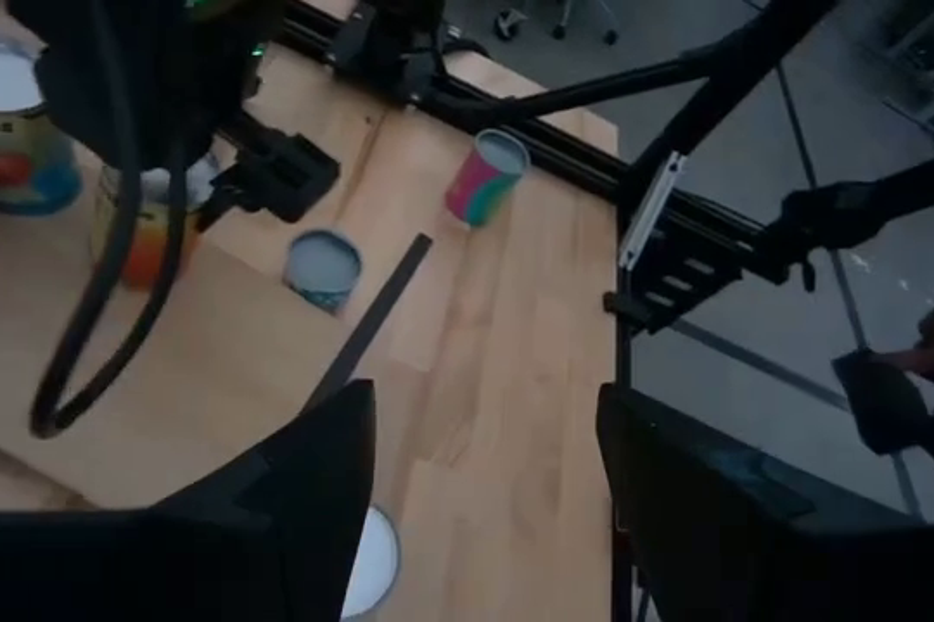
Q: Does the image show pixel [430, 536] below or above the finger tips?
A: Pixel [430, 536] appears below the finger tips in the image.
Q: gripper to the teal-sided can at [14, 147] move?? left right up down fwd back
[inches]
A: I'd say 11.2 in left, 1.4 in up and 10.5 in forward.
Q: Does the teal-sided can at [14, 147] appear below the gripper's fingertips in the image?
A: No.
